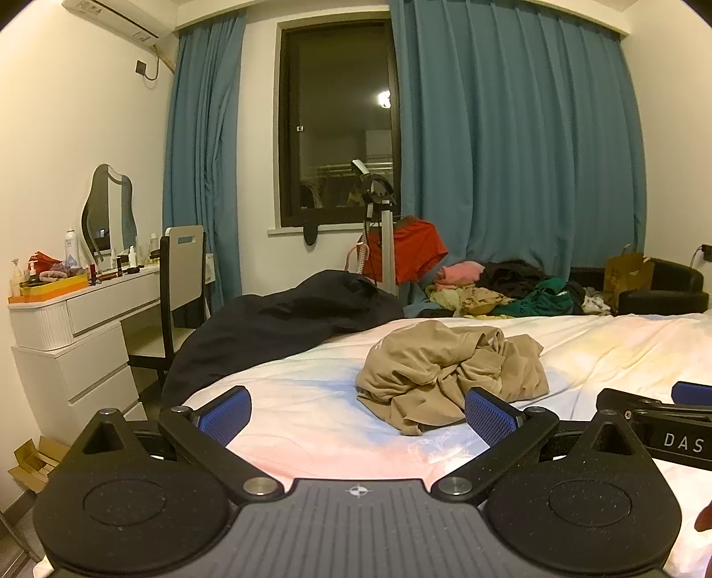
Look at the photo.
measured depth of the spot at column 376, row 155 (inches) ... 70.1
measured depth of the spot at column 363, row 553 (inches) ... 1.7
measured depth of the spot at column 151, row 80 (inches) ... 52.2
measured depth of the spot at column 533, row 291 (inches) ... 53.0
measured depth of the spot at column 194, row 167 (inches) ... 65.3
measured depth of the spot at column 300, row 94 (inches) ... 67.9
